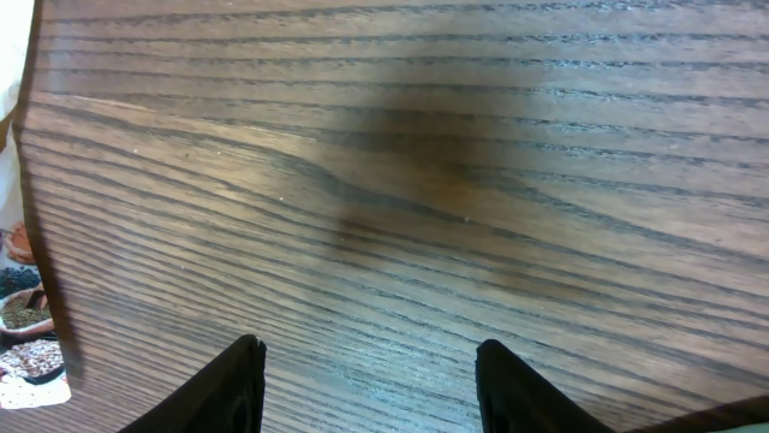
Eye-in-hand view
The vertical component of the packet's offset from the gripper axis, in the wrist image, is 4.7 centimeters down.
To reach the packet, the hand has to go left.
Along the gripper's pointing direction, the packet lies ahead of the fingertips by 3.6 centimeters.
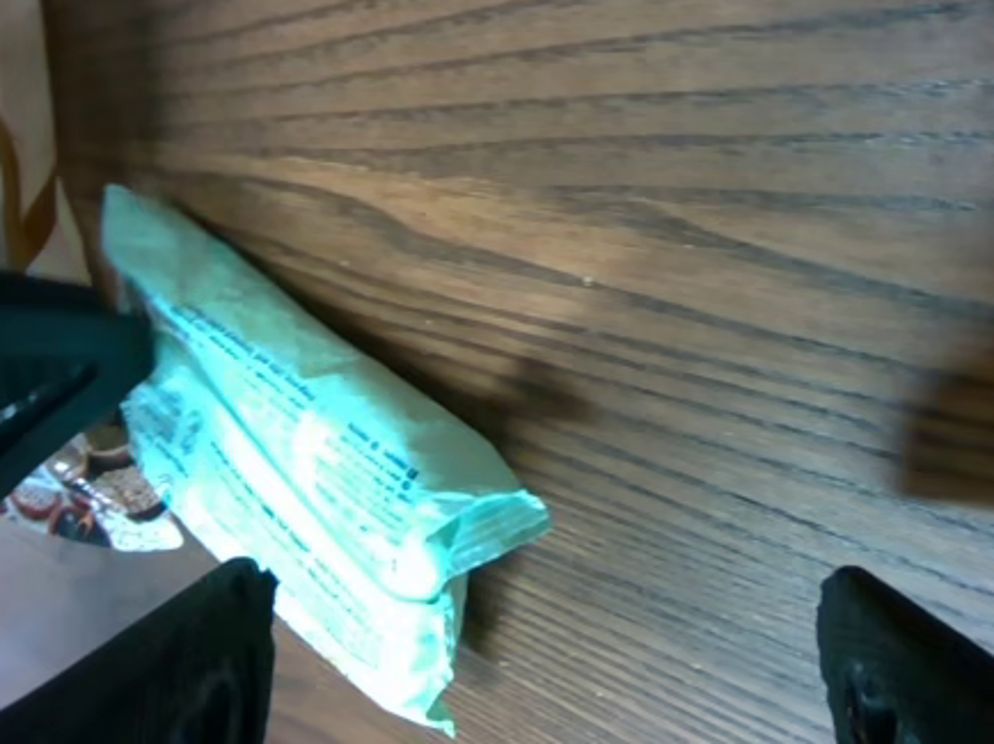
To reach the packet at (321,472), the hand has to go left.
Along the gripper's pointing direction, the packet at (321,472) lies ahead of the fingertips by 4.1 centimeters.
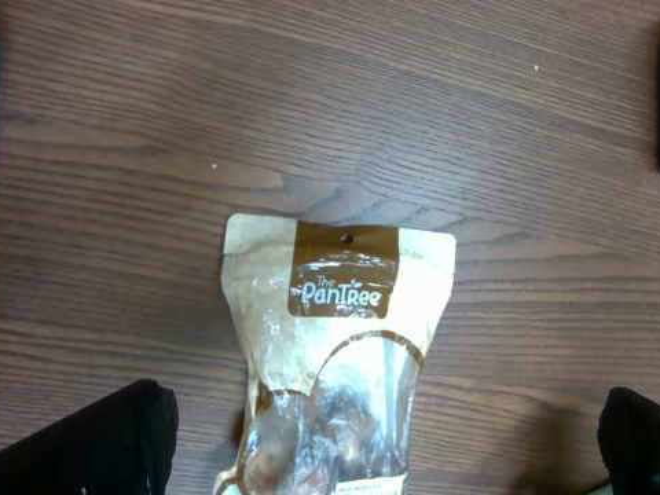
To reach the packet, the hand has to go left.
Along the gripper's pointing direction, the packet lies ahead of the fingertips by 17.7 centimeters.
